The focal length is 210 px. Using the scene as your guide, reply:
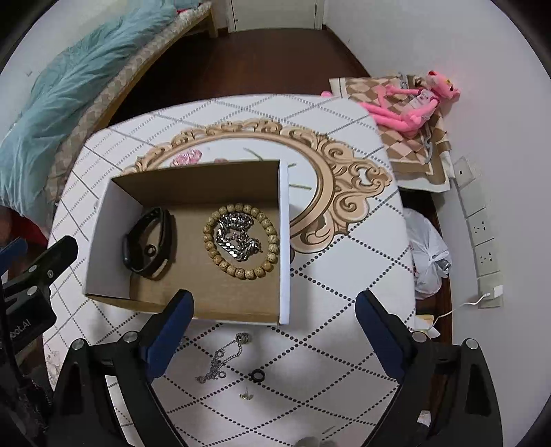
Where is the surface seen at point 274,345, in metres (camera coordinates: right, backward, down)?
(0.001, -0.178, 0.103)

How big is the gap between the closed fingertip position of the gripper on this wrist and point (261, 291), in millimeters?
67

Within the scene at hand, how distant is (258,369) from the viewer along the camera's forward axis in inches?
6.68

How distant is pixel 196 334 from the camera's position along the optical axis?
0.182m

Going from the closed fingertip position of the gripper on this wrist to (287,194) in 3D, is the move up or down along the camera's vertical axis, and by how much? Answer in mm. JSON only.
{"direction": "up", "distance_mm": 64}

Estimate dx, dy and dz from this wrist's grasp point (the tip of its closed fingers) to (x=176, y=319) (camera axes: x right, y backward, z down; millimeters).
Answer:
(-47, 42, 4)

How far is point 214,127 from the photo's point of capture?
266 mm

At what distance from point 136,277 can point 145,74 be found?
6.262ft

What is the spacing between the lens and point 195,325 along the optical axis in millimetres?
185

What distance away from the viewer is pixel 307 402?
0.156 meters

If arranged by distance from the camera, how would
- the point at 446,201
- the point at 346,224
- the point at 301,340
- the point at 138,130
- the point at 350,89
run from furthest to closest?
the point at 350,89, the point at 446,201, the point at 138,130, the point at 346,224, the point at 301,340

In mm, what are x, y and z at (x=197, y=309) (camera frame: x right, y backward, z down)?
(-75, -188, 74)

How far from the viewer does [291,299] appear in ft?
0.628

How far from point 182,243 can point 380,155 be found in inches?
10.40

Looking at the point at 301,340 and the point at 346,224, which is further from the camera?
the point at 346,224

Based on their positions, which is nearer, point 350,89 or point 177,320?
point 177,320

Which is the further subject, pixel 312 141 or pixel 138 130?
pixel 138 130

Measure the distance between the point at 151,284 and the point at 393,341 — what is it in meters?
0.222

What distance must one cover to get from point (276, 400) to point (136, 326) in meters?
0.168

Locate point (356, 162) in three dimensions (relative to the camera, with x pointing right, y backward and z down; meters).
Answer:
(0.101, -0.238, -0.089)

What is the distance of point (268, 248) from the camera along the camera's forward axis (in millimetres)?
200

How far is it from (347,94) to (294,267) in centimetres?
69.9

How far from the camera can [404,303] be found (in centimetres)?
18.3

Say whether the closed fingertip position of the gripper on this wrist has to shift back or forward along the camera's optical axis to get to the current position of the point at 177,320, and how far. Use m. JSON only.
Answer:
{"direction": "back", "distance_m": 0.041}

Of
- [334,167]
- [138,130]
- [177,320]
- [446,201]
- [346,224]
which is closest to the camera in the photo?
[177,320]

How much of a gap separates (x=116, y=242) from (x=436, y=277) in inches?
28.25

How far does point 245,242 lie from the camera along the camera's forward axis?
20.6cm
